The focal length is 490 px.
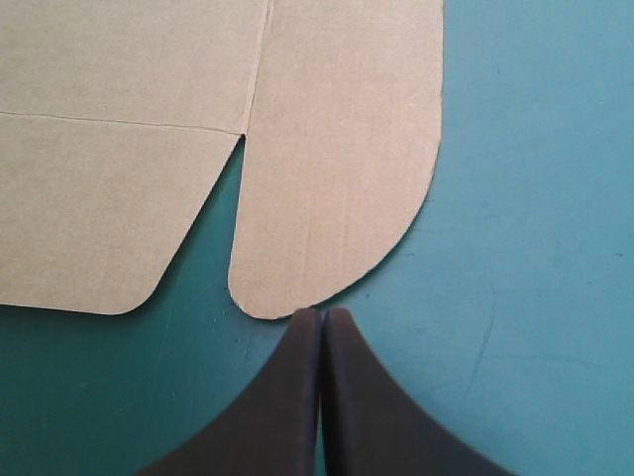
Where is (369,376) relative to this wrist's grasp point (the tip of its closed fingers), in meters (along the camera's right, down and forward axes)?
(0.008, -0.004, -0.035)

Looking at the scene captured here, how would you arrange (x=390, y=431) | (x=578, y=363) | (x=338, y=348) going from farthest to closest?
(x=578, y=363) > (x=338, y=348) > (x=390, y=431)

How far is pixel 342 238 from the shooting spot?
225mm

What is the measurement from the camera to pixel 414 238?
22.5 cm

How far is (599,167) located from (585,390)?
9.9cm

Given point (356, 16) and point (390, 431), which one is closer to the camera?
point (390, 431)

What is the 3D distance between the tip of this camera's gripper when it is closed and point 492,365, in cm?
11.2

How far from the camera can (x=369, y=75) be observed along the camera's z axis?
0.25 meters

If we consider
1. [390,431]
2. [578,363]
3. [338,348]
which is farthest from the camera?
[578,363]

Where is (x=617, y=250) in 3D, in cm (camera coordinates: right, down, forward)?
(12.9, 1.5, 21.1)

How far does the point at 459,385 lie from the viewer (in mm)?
202

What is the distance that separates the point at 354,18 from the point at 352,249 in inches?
5.06

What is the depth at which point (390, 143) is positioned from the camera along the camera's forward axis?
0.786 feet

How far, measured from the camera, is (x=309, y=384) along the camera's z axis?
8.5 centimetres

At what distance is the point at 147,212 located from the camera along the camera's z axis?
9.06 inches

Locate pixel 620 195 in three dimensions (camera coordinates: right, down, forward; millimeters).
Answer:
(137, -9, 222)

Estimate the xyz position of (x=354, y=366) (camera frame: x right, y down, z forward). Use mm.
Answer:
(7, 28, 90)

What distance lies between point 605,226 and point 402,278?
9.0cm

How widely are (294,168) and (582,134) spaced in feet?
0.46

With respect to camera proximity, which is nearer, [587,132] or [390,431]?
[390,431]

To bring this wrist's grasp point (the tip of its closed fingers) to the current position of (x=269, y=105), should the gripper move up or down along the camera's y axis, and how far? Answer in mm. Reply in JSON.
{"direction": "up", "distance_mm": 88}

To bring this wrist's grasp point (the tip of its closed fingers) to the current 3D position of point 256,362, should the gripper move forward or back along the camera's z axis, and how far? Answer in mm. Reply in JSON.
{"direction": "forward", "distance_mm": 80}

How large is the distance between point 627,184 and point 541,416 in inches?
4.36

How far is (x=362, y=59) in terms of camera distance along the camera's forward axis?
25.6 centimetres

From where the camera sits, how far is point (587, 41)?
0.823ft

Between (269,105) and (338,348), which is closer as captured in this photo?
(338,348)

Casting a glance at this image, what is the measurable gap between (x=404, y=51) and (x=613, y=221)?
0.13 meters
